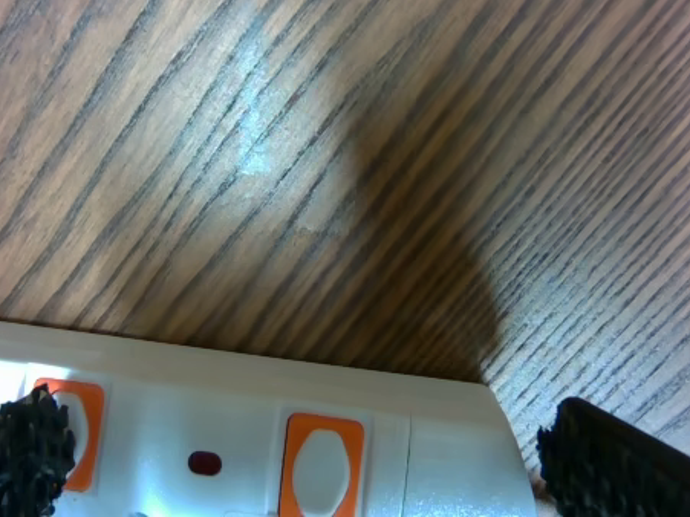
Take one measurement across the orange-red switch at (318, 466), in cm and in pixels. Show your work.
Actual span ≈ 1.5 cm
Opposite edges: (283, 463), (360, 471)
Span in the image = √((360 - 283)² + (471 - 463)²) = 77 px
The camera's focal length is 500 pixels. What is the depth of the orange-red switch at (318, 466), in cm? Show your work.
Depth = focal length × actual span / span in the image = 500 × 1.5 / 77 = 9.7 cm
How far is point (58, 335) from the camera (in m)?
0.12
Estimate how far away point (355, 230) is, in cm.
11.0
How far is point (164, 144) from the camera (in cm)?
10.9
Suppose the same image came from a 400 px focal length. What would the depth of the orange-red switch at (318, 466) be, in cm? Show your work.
Depth = focal length × actual span / span in the image = 400 × 1.5 / 77 = 7.8 cm
